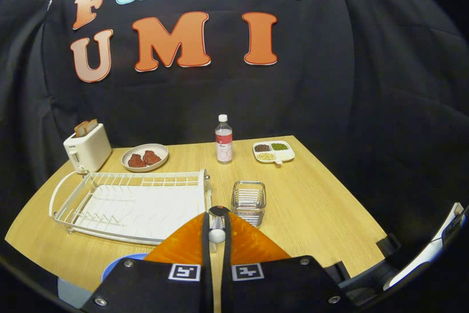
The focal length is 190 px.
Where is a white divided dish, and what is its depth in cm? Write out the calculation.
Location: (273, 151)
Endpoints: (253, 152), (295, 152)
Size in pixels = 295 - 253 = 42 px
True size ~ 15.7 cm
Depth = focal length * true size / size in pixels = 190 * 15.7 / 42 = 71.0 cm
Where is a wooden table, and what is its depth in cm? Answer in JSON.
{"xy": [302, 198], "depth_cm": 43.4}
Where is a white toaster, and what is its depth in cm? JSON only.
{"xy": [88, 148], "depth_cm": 57.6}
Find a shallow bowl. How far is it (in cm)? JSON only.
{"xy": [145, 156], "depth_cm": 70.2}
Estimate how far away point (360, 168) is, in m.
0.733
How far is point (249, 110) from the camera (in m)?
0.846
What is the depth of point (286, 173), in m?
0.555
